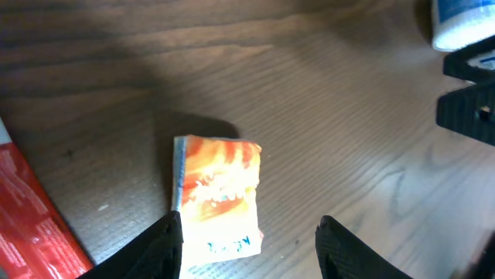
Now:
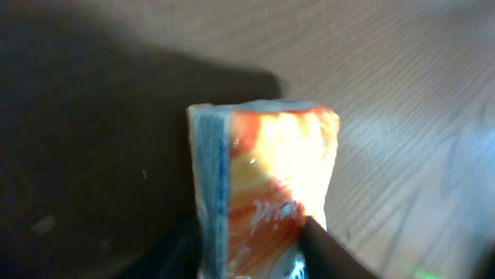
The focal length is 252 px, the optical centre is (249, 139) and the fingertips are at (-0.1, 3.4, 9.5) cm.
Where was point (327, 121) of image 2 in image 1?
[250, 148]
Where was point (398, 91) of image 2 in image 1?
[338, 138]
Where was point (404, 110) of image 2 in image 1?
[344, 151]
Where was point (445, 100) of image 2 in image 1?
[385, 144]
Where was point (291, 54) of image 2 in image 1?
[249, 116]
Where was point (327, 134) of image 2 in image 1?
[249, 155]
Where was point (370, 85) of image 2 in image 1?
[312, 134]
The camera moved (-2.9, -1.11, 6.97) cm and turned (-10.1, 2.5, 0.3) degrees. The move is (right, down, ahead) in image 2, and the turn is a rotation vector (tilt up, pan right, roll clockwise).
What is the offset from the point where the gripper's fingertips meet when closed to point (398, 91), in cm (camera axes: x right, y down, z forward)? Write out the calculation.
In image 1: (338, 138)
Lens distortion: small
Corrected for the turn = (338, 138) rotated by (10.1, -2.5, -0.3) degrees = (327, 93)
Shift in x = 327 - 398 = -71 px
Pixels from centre = 327 - 249 = 78 px
Depth = (focal length · move right - pixels from centre · move ahead) / shift = (252 · (-2.9) - 78 · 6.97) / (-71) = (-730.8 - 543.66) / (-71) = -1274.46 / (-71) = 18.0 cm
Right of the camera = (x - centre x) · depth / focal length = (398 - 249) · 18.0 / 252 = 10.6 cm
Down from the camera = (y - centre y) · depth / focal length = (91 - 139) · 18.0 / 252 = -3.4 cm
Offset = (right, down, depth) - fingertips = (10.6, -3.4, 18.0) - (-0.1, 3.4, 9.5) = (10.7, -6.8, 8.5) cm
Would closing now pinch that exact spot? no
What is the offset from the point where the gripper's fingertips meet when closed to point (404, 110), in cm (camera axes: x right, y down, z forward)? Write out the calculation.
In image 1: (344, 151)
Lens distortion: small
Corrected for the turn = (344, 151) rotated by (10.1, -2.5, -0.3) degrees = (332, 106)
Shift in x = 332 - 404 = -72 px
Pixels from centre = 332 - 249 = 83 px
Depth = (focal length · move right - pixels from centre · move ahead) / shift = (252 · (-2.9) - 83 · 6.97) / (-72) = (-730.8 - 578.51) / (-72) = -1309.31 / (-72) = 18.2 cm
Right of the camera = (x - centre x) · depth / focal length = (404 - 249) · 18.2 / 252 = 11.2 cm
Down from the camera = (y - centre y) · depth / focal length = (110 - 139) · 18.2 / 252 = -2.1 cm
Offset = (right, down, depth) - fingertips = (11.2, -2.1, 18.2) - (-0.1, 3.4, 9.5) = (11.3, -5.5, 8.7) cm
Would closing now pinch that exact spot? no
